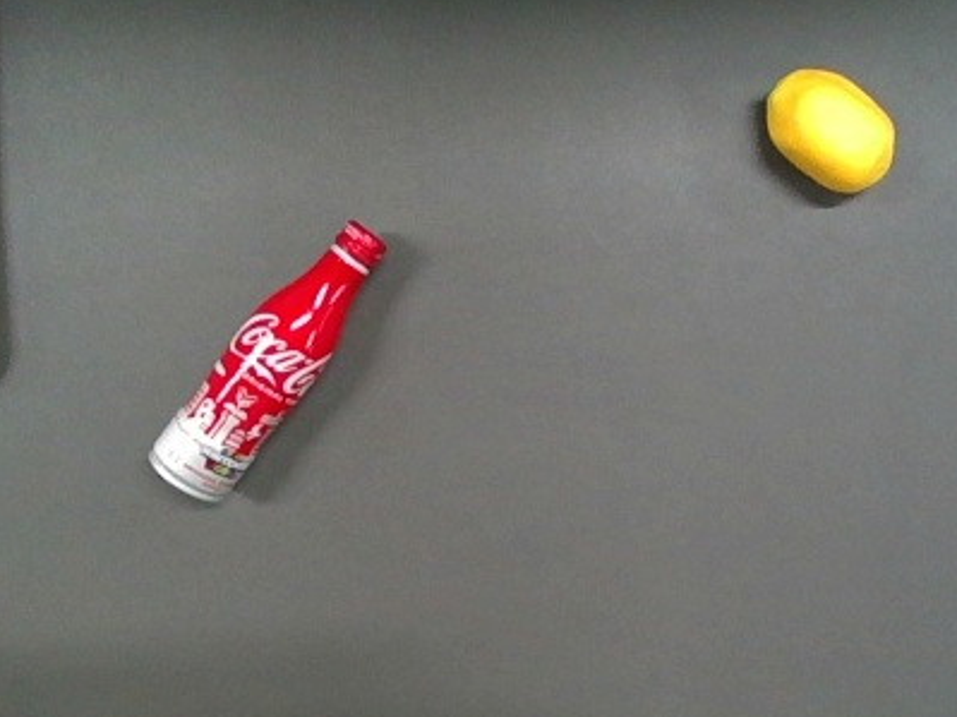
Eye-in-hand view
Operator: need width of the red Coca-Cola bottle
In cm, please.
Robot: 5.1 centimeters.
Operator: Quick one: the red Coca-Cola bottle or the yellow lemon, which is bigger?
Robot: The red Coca-Cola bottle.
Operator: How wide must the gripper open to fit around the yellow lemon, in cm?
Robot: 5.5 centimeters.
